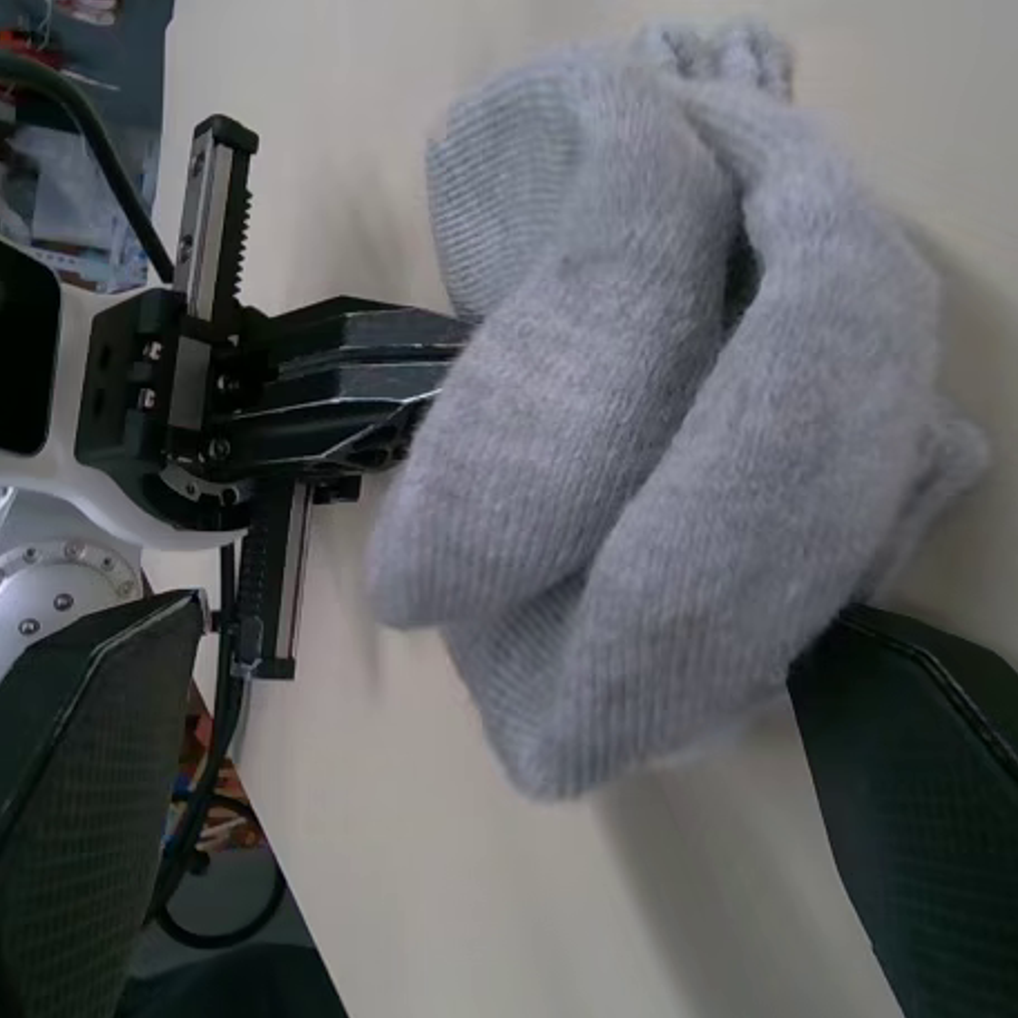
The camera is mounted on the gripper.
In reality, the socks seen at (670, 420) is 6cm wide.
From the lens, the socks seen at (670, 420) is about 8cm away.
